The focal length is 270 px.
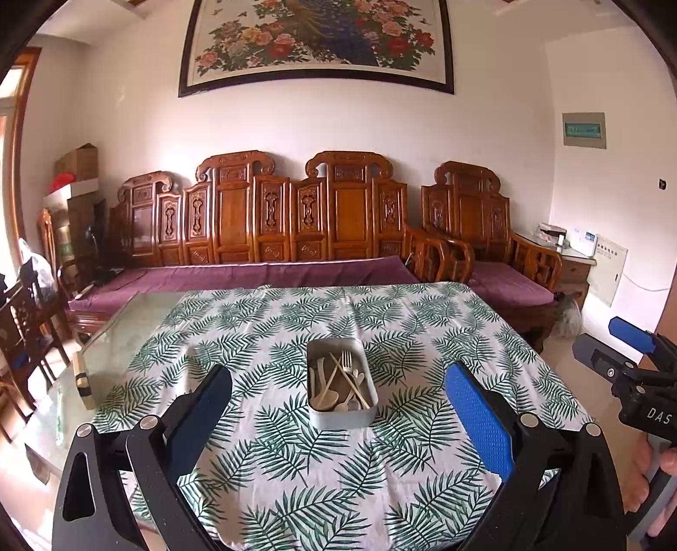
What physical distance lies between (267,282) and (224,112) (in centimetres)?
112.4

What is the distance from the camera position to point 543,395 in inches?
16.92

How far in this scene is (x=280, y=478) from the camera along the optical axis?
0.312 m

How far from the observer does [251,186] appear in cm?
146.9

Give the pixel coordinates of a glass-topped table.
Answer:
(123,334)

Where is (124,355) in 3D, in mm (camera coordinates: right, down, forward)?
(-591, 210, 531)

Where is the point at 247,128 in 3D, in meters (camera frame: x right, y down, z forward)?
(-0.553, -0.905, 1.391)

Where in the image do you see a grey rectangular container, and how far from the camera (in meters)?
(342,418), 0.396 meters

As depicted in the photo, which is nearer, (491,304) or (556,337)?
(491,304)

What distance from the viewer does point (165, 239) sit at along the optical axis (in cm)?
147.3

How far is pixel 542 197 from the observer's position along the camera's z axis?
162.5 cm

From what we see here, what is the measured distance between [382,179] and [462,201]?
557 millimetres

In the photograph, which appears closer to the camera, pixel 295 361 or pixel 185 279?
pixel 295 361

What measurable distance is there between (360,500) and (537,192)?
2.269m

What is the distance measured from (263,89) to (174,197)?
34.89 inches

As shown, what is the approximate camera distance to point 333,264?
1462 millimetres

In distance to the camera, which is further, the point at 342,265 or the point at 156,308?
the point at 342,265

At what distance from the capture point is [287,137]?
143.5 cm

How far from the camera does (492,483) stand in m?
0.273
